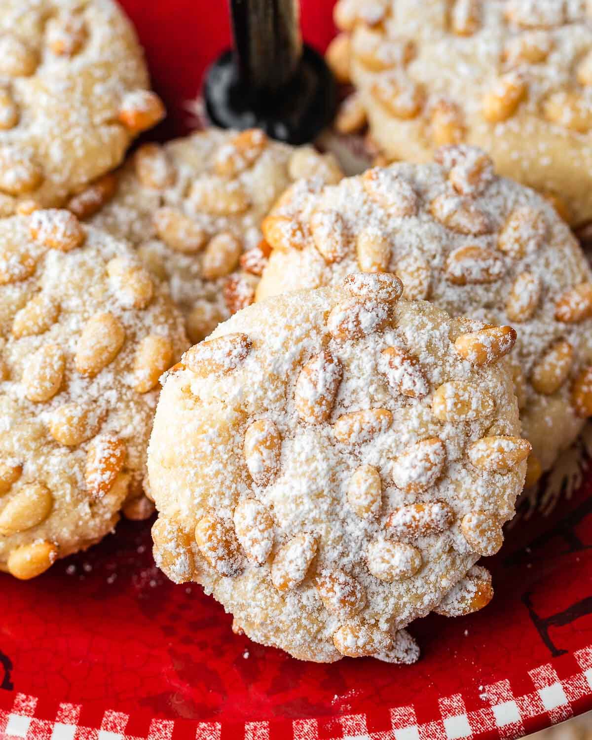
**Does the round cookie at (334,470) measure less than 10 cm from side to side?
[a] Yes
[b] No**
[a] Yes

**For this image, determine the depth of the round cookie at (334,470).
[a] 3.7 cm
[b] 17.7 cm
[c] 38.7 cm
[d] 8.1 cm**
[b] 17.7 cm

